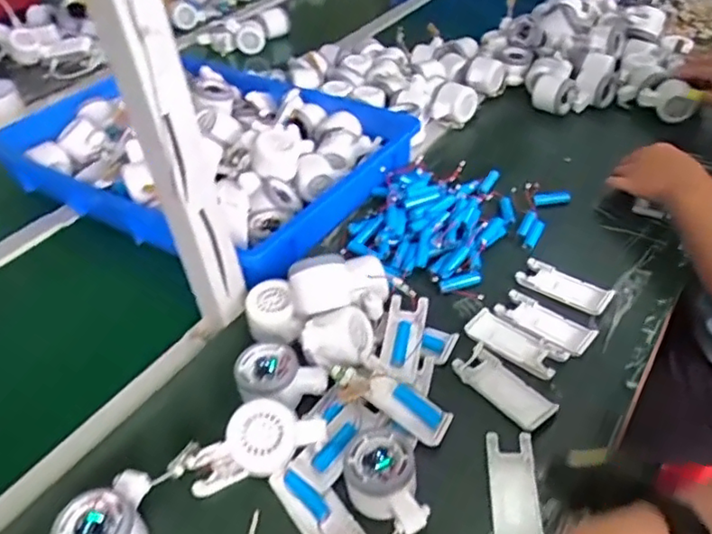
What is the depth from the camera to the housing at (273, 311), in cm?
62.2
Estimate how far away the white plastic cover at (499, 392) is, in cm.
57.3
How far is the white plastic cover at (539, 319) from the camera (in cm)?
63.6
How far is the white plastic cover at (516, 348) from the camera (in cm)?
61.6
